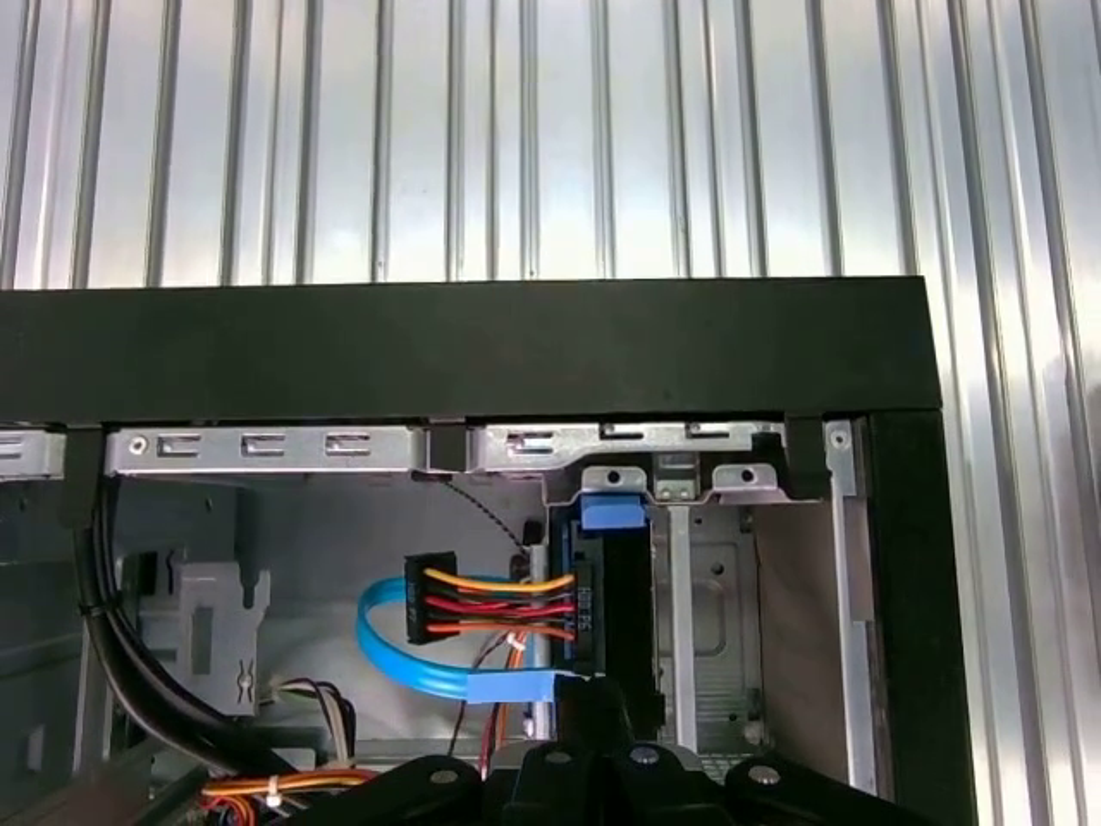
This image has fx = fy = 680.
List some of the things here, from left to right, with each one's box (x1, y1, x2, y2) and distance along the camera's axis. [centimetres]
- black cable bundle: [74, 482, 294, 774]; 20.8 cm
- orange wire bundle: [201, 769, 377, 826]; 22.5 cm
- blue flat cable: [356, 576, 559, 704]; 17.9 cm
- black power connector: [404, 552, 458, 645]; 18.8 cm

